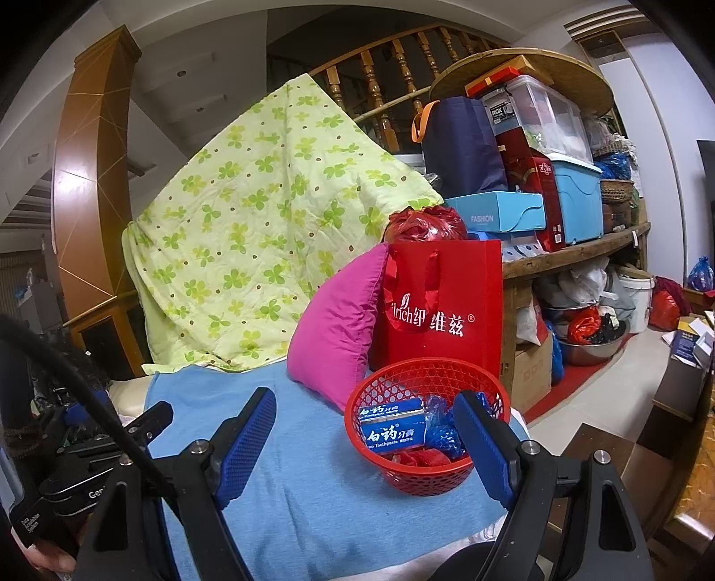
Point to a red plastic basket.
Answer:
[402, 480]

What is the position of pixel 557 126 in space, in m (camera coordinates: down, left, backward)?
(-0.696, -0.719, -0.634)

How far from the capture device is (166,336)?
3.573ft

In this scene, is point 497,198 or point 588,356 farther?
point 588,356

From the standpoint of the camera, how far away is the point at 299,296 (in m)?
1.201

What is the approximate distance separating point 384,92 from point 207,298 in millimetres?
1581

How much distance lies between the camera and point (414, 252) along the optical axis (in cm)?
53.2

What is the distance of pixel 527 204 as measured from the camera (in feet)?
2.053

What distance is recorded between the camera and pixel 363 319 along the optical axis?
60.4cm

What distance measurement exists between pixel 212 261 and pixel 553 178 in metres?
1.410

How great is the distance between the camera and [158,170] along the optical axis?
2.801 metres

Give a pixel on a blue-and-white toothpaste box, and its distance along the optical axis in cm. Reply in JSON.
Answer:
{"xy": [393, 425], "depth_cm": 34.9}

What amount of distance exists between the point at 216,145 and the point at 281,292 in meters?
0.854

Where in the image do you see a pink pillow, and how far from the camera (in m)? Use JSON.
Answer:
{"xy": [339, 322], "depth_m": 0.609}

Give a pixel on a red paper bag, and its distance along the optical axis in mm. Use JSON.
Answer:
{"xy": [447, 303], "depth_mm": 485}

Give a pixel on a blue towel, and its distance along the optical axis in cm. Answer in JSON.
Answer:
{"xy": [309, 486], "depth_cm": 39.8}

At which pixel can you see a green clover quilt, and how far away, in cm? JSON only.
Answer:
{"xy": [259, 223], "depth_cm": 116.0}

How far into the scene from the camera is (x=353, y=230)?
2.910 ft

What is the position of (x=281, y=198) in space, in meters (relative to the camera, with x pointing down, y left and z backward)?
(-0.548, 0.377, -1.164)

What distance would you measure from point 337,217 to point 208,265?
26.32 inches

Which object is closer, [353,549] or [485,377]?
[353,549]

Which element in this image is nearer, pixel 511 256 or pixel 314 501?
pixel 314 501

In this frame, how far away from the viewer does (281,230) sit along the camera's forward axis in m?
1.180
